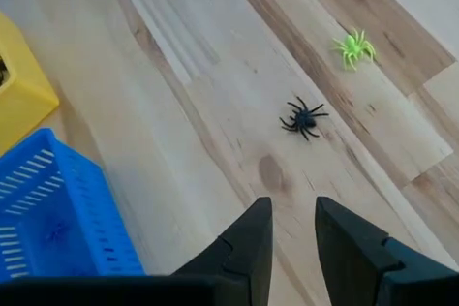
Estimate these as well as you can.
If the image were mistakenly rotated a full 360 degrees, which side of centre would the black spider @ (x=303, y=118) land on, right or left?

Right

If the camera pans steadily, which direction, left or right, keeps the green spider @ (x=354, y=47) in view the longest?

Right

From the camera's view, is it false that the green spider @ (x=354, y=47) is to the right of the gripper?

No

